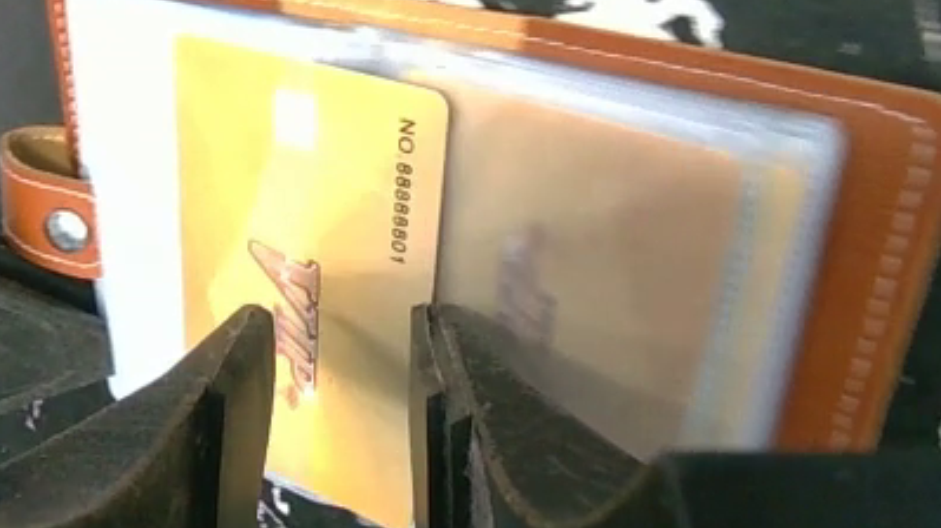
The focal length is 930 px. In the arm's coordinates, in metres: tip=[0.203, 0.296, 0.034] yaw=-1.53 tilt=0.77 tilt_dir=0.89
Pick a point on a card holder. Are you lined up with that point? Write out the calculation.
Card holder: pixel (904, 135)
Going straight down, the gripper lands at: (370, 301)
Gap right in the image ~ 0.071 m
Gap up in the image ~ 0.041 m
Image right, in the arm's axes = (cos(yaw), sin(yaw)) = (cos(-1.53), sin(-1.53)) = (0.041, -0.999)
Image up, in the arm's axes = (-sin(yaw), cos(yaw)) = (0.999, 0.041)
Move = gap right * image right + gap up * image up = 0.071 * (0.041, -0.999) + 0.041 * (0.999, 0.041) = (0.044, -0.069) m
Target = tip + move = (0.203, 0.296) + (0.044, -0.069) = (0.247, 0.227) m
Length of the move = sqrt(0.044**2 + (-0.069)**2) = 0.082 m
Lined up (within 0.02 m)? 0.082 >= 0.02, so no
